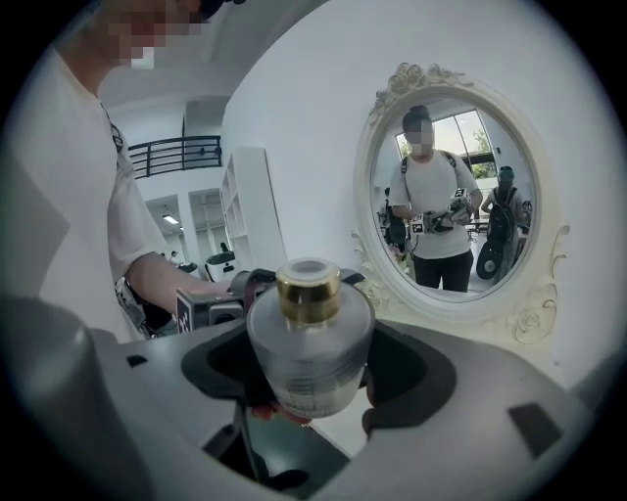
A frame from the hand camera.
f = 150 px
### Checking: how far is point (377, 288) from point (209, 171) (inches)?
Estimated: 130.8 in.

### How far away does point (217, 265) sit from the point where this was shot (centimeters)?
192.8 cm or so.

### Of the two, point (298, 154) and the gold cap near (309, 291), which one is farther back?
Point (298, 154) is further.

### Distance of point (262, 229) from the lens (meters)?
Point (262, 229) sits about 0.999 m away.

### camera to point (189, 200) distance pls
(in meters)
Roughly 2.164 m.

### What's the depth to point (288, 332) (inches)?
Around 2.5 in.

